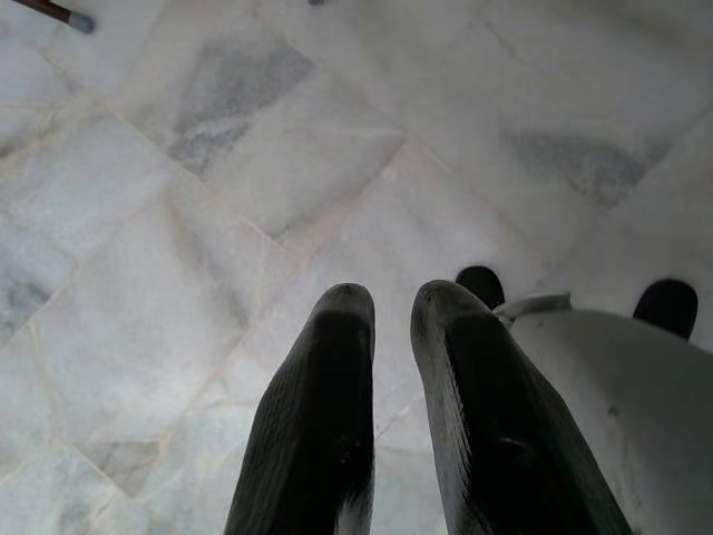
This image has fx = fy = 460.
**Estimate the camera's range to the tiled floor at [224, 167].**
The camera is 70.8 centimeters from the tiled floor at [224, 167].

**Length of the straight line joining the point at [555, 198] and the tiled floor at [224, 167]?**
I get 49.8 centimeters.

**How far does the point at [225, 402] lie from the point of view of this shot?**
Around 71.0 centimeters.

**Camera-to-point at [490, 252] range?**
65.1 centimeters, roughly.

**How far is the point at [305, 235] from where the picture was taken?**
It's 68.8 centimeters away.

